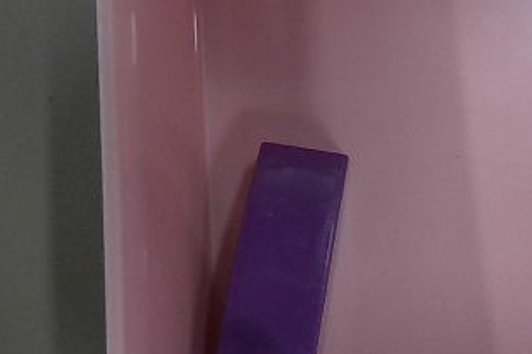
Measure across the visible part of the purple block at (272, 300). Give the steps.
Physical span ≈ 3.0 cm
Edge pixels: (229, 294), (323, 309)
Apparent span = √((323 - 229)² + (309 - 294)²) = 95 px
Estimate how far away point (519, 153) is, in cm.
29.3
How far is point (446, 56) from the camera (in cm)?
30.0
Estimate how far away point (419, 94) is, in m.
0.30
